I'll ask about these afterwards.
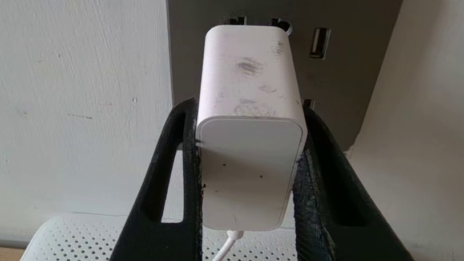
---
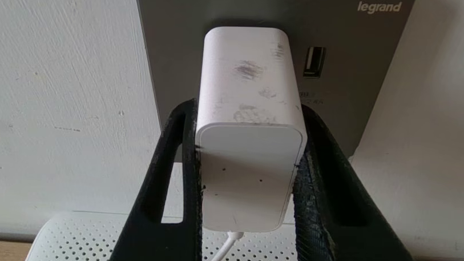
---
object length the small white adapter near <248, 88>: 7 centimetres
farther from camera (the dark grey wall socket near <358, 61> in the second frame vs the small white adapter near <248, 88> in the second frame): the dark grey wall socket
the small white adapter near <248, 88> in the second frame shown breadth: 3 centimetres
